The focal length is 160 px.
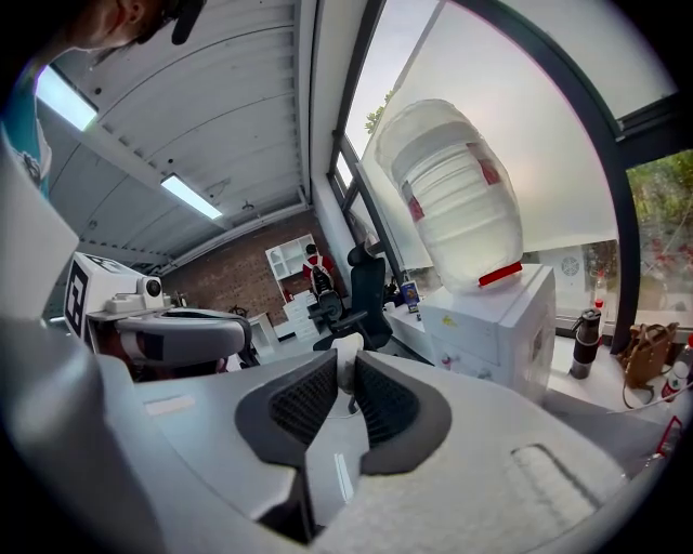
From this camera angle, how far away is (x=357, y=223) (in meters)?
2.418

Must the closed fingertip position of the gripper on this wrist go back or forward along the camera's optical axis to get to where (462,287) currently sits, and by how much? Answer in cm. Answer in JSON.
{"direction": "forward", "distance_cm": 23.1}

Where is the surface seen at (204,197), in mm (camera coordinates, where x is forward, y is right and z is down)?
(1581, -1832, -957)

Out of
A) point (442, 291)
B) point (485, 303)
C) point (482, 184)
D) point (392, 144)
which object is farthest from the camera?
point (442, 291)

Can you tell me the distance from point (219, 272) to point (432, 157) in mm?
4013

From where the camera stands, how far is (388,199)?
1.433m

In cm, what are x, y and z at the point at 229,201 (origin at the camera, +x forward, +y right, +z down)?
(233.9, -205.2, -122.2)

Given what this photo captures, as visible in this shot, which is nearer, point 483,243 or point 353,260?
point 483,243

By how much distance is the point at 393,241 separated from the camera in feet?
5.350

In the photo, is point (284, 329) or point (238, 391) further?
point (284, 329)

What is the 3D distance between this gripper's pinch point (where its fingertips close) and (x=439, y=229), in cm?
33.7

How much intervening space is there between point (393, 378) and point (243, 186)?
3059 millimetres

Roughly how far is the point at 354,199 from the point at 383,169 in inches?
73.10

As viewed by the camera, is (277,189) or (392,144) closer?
(392,144)

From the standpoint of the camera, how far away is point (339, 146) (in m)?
1.656

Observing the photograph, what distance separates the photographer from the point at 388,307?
5.573ft

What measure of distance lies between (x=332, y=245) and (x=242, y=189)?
1843 millimetres

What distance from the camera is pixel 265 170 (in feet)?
6.850

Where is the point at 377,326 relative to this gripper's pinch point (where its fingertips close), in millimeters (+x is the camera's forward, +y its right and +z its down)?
(1064, 225, 346)

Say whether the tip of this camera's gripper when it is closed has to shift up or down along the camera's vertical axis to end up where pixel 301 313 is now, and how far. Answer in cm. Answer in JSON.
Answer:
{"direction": "down", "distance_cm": 66.8}

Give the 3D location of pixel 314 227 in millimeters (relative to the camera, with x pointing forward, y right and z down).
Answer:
(3364, -707, -948)

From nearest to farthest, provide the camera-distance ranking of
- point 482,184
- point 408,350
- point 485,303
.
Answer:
point 482,184 → point 485,303 → point 408,350

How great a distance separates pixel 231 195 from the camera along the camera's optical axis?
2.218m

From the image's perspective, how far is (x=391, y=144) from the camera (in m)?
0.330

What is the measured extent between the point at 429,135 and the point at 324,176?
2628 millimetres

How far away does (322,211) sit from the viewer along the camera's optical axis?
8.972 feet

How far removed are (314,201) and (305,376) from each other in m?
3.341
